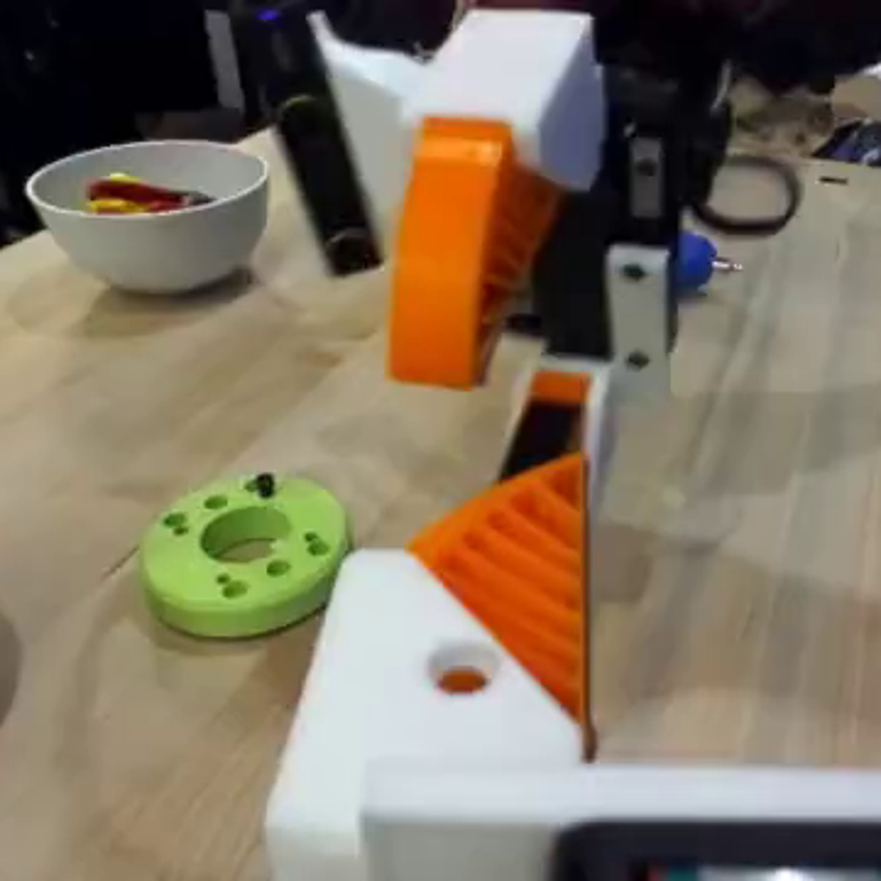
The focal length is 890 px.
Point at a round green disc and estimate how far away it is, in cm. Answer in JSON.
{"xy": [245, 549], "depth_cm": 40.6}
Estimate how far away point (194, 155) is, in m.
0.661
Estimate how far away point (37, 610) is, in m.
0.376
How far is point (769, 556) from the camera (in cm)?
42.1
